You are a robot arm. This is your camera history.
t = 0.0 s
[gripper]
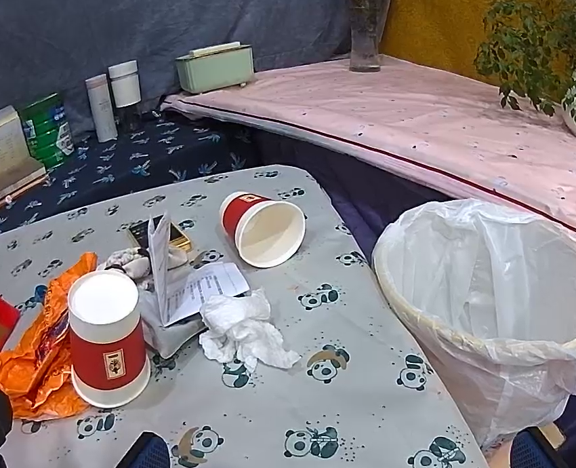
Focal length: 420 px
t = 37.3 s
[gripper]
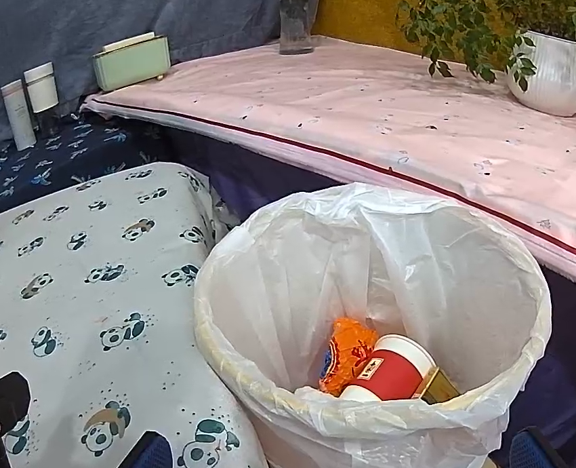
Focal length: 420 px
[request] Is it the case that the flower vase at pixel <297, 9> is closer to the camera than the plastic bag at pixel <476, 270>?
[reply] No.
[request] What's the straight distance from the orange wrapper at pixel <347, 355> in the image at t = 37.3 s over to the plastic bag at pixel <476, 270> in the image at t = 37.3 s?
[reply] 152 millimeters.
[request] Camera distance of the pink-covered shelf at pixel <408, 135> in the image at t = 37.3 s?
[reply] 444 millimeters.
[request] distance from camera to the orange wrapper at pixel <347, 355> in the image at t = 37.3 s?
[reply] 401 millimeters.
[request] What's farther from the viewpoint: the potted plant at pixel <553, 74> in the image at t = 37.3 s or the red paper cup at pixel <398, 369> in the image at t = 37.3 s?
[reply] The potted plant.
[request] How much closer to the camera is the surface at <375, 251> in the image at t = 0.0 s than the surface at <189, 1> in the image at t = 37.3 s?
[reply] 684 millimeters.
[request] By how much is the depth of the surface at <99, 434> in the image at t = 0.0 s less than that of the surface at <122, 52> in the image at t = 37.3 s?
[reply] 646 millimeters.
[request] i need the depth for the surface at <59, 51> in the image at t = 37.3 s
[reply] 945 millimeters.
